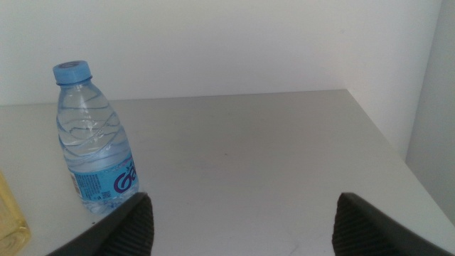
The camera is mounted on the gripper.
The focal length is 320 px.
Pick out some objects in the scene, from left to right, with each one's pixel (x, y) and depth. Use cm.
- yellow plastic object: [15, 232], 33.2 cm
- clear plastic water bottle: [94, 144], 31.2 cm

